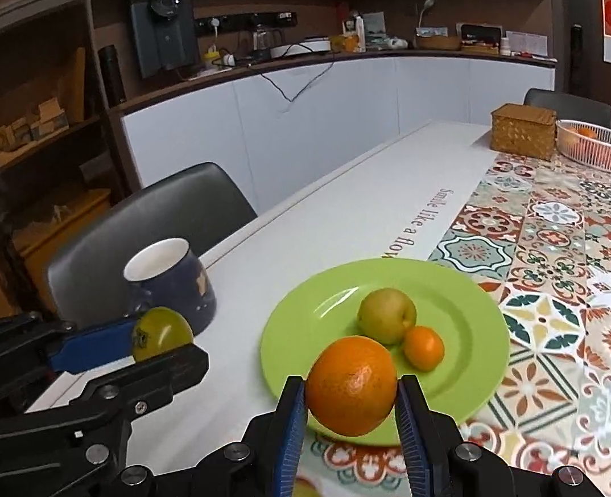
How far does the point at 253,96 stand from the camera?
3.659 ft

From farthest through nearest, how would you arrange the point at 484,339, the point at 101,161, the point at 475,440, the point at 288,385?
the point at 101,161 > the point at 484,339 > the point at 475,440 > the point at 288,385

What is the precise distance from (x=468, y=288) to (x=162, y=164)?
2.907 ft

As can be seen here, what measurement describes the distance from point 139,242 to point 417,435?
502mm

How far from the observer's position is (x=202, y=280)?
1.171 ft

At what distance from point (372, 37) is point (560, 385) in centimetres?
229.3

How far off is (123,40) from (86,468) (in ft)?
4.80

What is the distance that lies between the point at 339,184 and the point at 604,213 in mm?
495

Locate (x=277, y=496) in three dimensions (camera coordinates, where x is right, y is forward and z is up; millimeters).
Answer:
(-8, 64, -54)

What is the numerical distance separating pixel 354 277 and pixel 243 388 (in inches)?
6.43

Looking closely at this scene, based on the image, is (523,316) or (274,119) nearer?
(523,316)

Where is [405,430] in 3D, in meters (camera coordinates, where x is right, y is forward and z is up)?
(0.029, 0.091, -0.054)

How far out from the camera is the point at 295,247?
0.48 meters

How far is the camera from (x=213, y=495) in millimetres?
59

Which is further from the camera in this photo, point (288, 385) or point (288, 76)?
point (288, 76)

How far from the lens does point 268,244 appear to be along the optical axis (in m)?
0.50

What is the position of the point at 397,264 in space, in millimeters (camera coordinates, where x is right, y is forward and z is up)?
(100, 372, -17)

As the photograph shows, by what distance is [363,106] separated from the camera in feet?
5.29

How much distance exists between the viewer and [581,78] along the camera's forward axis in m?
1.46

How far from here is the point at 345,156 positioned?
1.59m

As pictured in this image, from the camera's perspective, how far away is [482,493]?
0.05 metres

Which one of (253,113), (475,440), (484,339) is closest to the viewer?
(475,440)

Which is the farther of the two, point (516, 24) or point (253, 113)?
point (516, 24)
